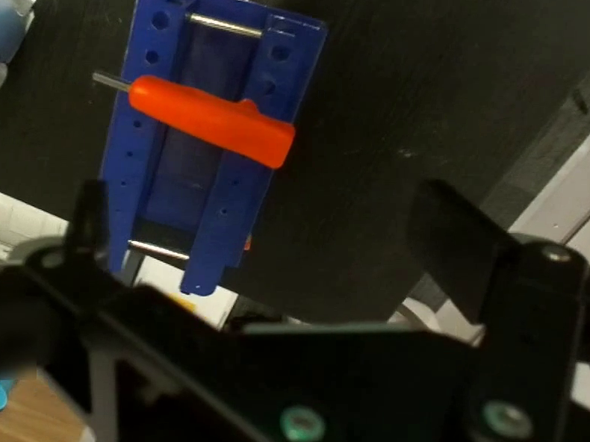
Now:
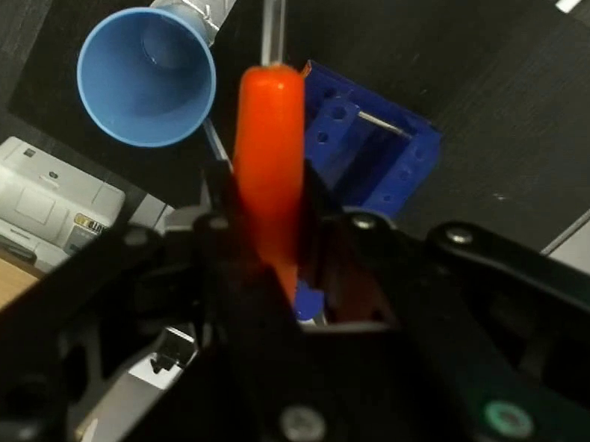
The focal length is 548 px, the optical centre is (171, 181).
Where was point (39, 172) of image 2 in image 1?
hidden
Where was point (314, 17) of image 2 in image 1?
out of view
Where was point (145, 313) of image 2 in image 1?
on the gripper
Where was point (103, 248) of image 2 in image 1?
on the gripper
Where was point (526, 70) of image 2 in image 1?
out of view
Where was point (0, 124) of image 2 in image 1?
out of view
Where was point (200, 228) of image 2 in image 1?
on the gripper
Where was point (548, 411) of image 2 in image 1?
on the gripper
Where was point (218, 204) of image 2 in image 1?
on the gripper
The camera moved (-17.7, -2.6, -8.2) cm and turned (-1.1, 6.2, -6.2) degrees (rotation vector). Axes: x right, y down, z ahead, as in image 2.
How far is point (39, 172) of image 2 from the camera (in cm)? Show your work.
In image 1: hidden, so can't triangulate
Estimated depth ≈ 134.3 cm
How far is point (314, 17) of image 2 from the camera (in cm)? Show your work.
In image 1: out of view, so can't triangulate
Estimated depth ≈ 47.1 cm
